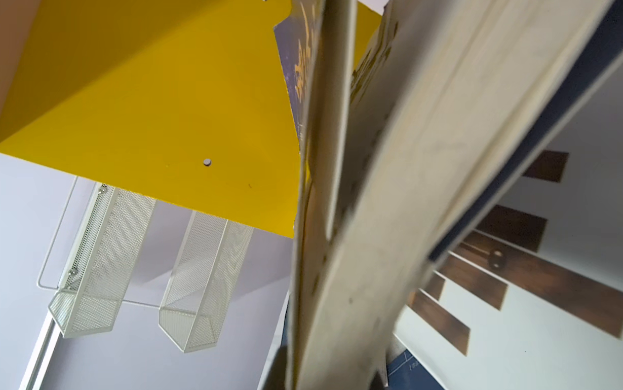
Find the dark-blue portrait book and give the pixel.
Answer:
(310, 54)

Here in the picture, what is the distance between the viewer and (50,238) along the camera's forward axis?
2.030ft

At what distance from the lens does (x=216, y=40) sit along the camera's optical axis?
250 millimetres

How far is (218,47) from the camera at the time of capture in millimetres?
251

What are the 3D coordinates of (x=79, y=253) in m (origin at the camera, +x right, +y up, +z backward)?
(-0.407, -0.093, -0.621)

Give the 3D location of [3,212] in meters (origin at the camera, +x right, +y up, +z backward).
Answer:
(-0.518, -0.025, -0.591)

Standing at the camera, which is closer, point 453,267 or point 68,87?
point 453,267

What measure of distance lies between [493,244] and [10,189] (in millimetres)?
735

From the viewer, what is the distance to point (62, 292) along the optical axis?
608 millimetres

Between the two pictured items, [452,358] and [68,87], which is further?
[68,87]

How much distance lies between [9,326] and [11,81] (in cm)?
59.1

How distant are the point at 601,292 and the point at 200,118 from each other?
0.801ft

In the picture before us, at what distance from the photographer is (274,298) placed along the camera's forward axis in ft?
2.622

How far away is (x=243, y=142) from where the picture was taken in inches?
10.65

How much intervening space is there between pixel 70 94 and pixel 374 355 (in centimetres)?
25.3

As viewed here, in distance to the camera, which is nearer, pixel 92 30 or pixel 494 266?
pixel 494 266

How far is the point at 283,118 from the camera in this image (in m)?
0.278

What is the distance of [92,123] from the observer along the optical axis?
234 mm
